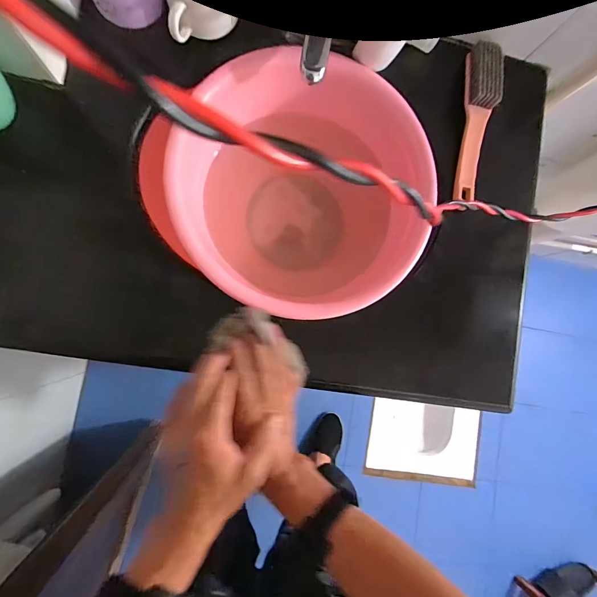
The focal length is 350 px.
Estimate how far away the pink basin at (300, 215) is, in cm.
50.9
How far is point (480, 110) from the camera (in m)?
0.456
